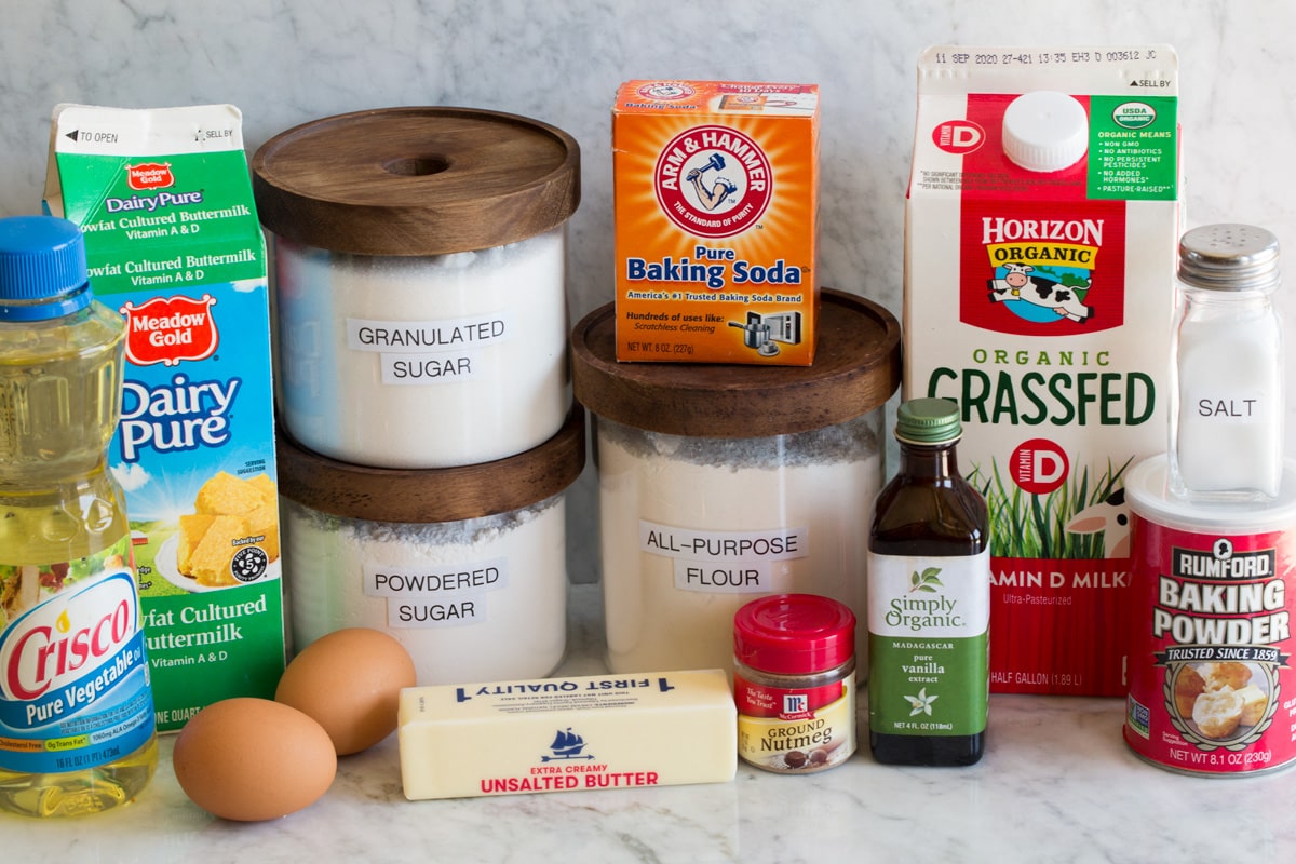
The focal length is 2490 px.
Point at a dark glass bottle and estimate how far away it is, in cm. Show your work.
Position in the image: (928, 602)
Opposite edges: (928, 400), (928, 765)
Apparent span = 765 - 400 = 365 px
Actual span ≈ 13.3 cm
Distance from the camera = focal length × actual span / apparent span = 2490 × 13.3 / 365 = 90.7 cm
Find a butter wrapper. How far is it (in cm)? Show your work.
Position in the image: (566, 734)
Opposite edges: (401, 745), (734, 725)
Apparent span = √((734 - 401)² + (745 - 725)²) = 334 px
Actual span ≈ 12.4 cm
Distance from the camera = focal length × actual span / apparent span = 2490 × 12.4 / 334 = 92.4 cm
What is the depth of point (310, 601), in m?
0.99
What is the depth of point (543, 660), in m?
1.01
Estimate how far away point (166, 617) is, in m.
0.96
